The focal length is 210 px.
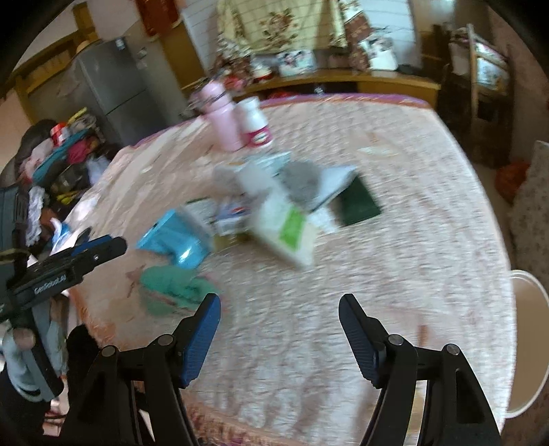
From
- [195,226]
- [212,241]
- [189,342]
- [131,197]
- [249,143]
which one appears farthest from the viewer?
[131,197]

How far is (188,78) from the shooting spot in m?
1.400

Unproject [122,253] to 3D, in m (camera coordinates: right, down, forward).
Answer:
(-0.151, 0.010, 0.168)

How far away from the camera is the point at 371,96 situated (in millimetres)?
504

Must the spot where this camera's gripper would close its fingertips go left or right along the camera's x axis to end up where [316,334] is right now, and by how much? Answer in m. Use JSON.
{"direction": "right", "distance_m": 0.035}

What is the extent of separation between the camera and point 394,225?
223 millimetres

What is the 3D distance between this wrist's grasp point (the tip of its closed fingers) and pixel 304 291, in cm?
8.3

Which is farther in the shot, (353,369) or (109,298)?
(109,298)

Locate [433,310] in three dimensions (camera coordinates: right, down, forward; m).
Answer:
(0.150, 0.064, 0.154)

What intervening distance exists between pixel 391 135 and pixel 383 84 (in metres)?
1.015

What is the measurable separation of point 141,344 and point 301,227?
0.814ft

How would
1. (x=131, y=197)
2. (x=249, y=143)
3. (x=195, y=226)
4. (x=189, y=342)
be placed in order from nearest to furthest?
1. (x=189, y=342)
2. (x=195, y=226)
3. (x=249, y=143)
4. (x=131, y=197)

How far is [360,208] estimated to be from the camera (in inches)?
8.81

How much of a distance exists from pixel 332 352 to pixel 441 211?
22.3 cm

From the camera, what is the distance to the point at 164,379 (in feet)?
0.176

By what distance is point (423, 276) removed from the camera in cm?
17.7

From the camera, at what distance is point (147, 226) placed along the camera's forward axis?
1.177ft

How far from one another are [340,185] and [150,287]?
23.9cm

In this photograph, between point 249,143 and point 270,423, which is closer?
point 270,423

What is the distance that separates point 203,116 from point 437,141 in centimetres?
84.4

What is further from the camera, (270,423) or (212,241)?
(212,241)

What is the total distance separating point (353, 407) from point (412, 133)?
47.5 centimetres

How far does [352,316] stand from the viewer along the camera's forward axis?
0.094 meters

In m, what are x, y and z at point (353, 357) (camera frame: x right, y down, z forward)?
(0.067, 0.099, 0.156)

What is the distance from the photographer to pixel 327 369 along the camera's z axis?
0.510 feet

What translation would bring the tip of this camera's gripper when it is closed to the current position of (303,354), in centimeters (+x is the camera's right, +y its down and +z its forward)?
(2.3, 6.2, 4.0)

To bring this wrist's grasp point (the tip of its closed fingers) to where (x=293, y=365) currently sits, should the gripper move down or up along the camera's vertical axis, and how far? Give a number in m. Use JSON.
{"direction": "down", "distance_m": 0.071}
